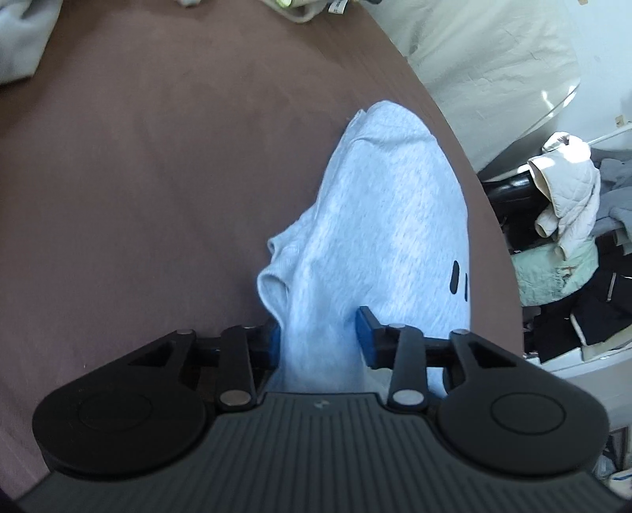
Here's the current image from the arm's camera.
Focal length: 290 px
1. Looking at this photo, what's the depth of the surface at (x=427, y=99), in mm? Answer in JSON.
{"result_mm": 585}
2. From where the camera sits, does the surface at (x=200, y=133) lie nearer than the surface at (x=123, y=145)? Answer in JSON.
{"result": false}
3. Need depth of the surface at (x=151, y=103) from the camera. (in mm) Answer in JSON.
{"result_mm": 122}
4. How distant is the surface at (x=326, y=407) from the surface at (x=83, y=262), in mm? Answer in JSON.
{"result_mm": 99}
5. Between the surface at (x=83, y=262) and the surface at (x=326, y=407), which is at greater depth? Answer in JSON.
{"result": "surface at (x=83, y=262)"}
